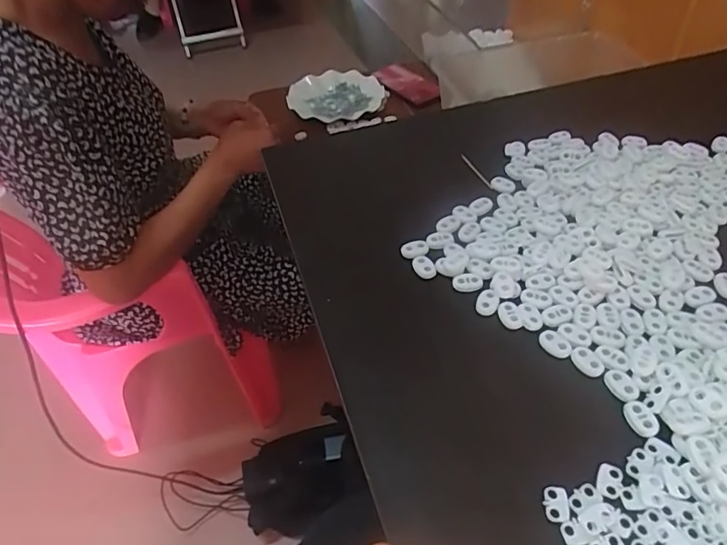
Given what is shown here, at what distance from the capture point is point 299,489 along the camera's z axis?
100.0cm

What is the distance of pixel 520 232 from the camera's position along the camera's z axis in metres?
0.43

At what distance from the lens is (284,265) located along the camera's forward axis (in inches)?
36.30

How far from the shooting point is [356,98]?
1065 millimetres

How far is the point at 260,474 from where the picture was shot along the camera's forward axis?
1.02 meters

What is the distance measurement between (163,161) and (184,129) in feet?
0.45

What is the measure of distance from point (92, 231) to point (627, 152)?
24.66 inches

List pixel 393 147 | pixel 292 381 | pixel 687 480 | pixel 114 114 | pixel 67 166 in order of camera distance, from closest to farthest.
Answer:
pixel 687 480, pixel 393 147, pixel 67 166, pixel 114 114, pixel 292 381

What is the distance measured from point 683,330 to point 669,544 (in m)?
0.14

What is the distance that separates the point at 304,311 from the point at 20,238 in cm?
57.5

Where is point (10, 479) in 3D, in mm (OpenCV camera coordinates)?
(-1295, 760, 1917)

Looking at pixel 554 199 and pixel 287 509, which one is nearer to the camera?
pixel 554 199

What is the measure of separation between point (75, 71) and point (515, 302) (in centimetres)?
62.7

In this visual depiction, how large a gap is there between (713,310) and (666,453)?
0.400 ft

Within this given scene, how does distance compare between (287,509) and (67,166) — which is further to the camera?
(287,509)

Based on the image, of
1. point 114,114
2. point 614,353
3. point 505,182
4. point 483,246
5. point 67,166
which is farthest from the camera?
point 114,114

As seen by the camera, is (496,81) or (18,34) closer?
(18,34)

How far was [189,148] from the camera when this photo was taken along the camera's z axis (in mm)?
1041

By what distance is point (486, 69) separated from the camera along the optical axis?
0.94m

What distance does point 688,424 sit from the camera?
0.30 m

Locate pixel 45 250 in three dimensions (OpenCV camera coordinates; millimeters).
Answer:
(-633, -43, 1040)

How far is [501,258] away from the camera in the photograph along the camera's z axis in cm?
40.3

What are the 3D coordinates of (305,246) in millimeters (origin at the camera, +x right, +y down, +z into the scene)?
(-67, -30, 601)
